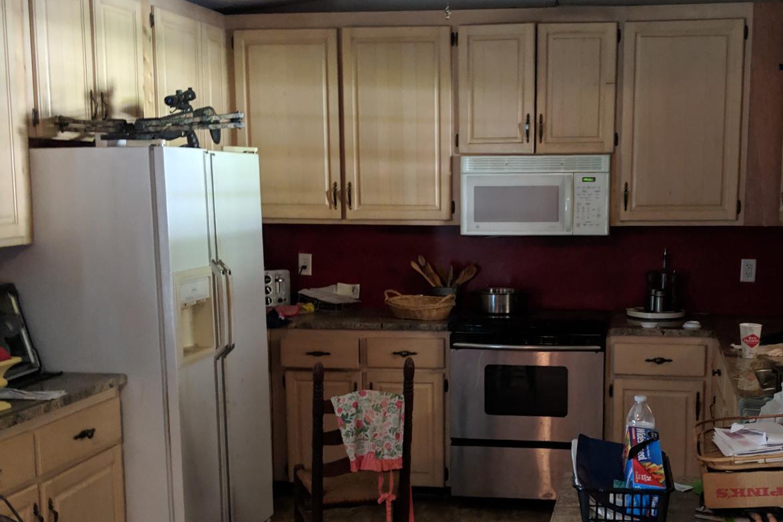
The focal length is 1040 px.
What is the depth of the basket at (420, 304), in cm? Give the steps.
Endpoints: (384, 302), (455, 305)
Real size: about 36.0 cm
Size in pixels = sqrt((455 - 384)^2 + (305 - 302)^2) = 71 px
Depth = focal length * real size / size in pixels = 1040 * 36.0 / 71 = 527.3 cm
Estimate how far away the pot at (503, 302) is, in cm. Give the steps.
Endpoints: (479, 302), (523, 302)
Real size: about 23.0 cm
Size in pixels = 523 - 479 = 44 px
Depth = focal length * real size / size in pixels = 1040 * 23.0 / 44 = 543.6 cm
